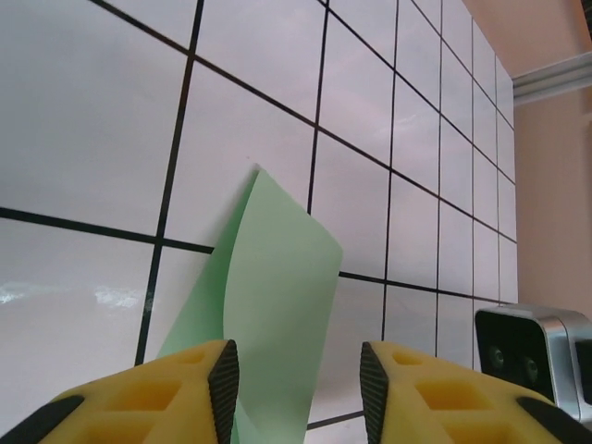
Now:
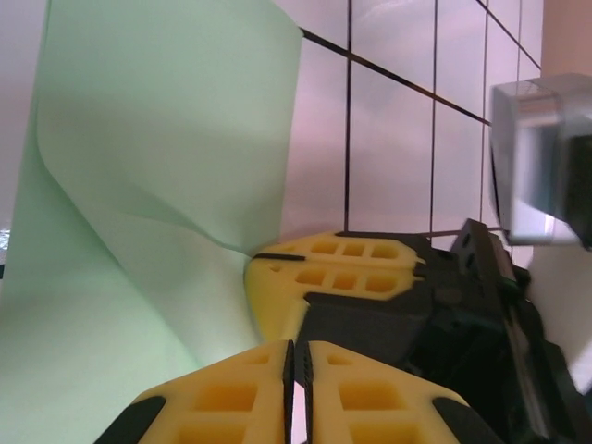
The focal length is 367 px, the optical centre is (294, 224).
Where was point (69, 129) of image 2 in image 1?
[274, 196]
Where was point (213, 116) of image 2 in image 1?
[326, 196]
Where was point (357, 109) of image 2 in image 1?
[393, 201]
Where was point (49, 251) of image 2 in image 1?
[261, 251]
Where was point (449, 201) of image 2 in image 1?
[449, 270]
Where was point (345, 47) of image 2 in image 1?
[388, 165]
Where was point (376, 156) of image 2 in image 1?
[404, 231]
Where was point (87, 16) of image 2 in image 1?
[285, 147]
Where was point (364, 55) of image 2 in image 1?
[398, 170]
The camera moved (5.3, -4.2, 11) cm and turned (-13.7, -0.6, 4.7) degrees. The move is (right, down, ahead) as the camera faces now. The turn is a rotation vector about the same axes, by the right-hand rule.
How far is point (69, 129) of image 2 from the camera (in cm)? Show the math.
In image 1: (274, 196)
Lens distortion: small
Corrected for the turn = (274, 196) rotated by (13.7, 0.6, -4.7) degrees = (271, 106)
Shift in x = 271 - 69 = 202 px
Pixels from centre = 271 - 294 = -23 px
Depth = (focal length × move right - pixels from centre × move ahead) / shift = (367 × 5.3 - (-23) × 11) / 202 = (1945.1 - (-253)) / 202 = 2198.1 / 202 = 10.9 cm
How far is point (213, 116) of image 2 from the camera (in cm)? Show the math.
In image 1: (326, 196)
Lens distortion: small
Corrected for the turn = (326, 196) rotated by (13.7, 0.6, -4.7) degrees = (325, 101)
Shift in x = 325 - 213 = 112 px
Pixels from centre = 325 - 294 = 31 px
Depth = (focal length × move right - pixels from centre × move ahead) / shift = (367 × 5.3 - 31 × 11) / 112 = (1945.1 - 341) / 112 = 1604.1 / 112 = 14.3 cm
